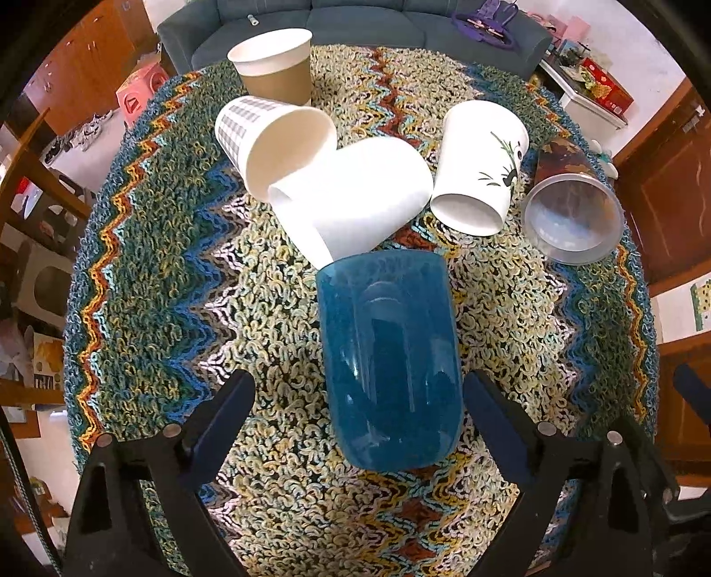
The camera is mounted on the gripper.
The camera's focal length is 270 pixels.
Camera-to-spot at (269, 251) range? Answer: roughly 177 millimetres
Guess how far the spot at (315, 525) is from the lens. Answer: roughly 132 millimetres
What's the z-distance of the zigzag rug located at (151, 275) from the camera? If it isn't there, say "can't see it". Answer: roughly 166 millimetres
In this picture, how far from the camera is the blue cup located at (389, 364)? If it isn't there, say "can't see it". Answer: roughly 116 millimetres
